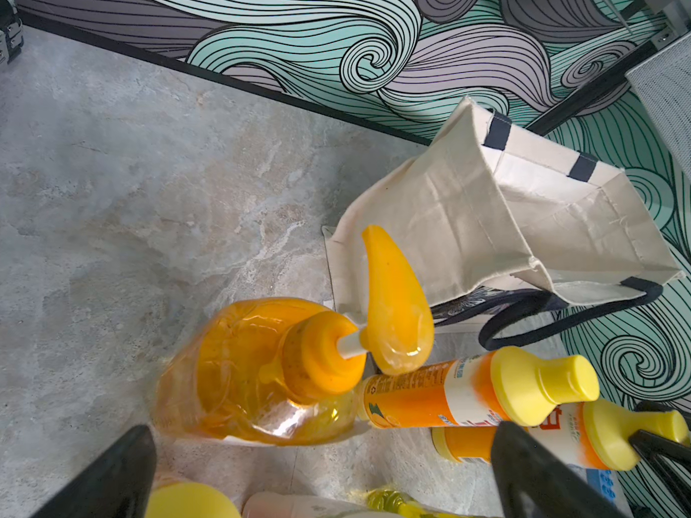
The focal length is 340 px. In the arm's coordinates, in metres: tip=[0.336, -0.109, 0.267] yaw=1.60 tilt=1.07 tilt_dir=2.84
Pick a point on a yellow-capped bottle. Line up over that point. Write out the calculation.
Yellow-capped bottle: pixel (495, 387)
Where the gripper would land: (231, 438)
Gap right in the picture ≈ 0.199 m
Gap up in the picture ≈ 0.032 m
Picture right, in the arm's axes = (cos(yaw), sin(yaw)) = (cos(1.60), sin(1.60)) = (-0.029, 1.000)
Picture up, in the arm's axes = (-sin(yaw), cos(yaw)) = (-1.000, -0.029)
Move = gap right * picture right + gap up * picture up = 0.199 * (-0.029, 1.000) + 0.032 * (-1.000, -0.029) = (-0.038, 0.198) m
Goal = tip + move = (0.336, -0.109) + (-0.038, 0.198) = (0.298, 0.089) m
Distance to move = sqrt((-0.038)^2 + 0.198^2) = 0.202 m
Already lined up (within 0.02 m)? 0.202 >= 0.02, so no
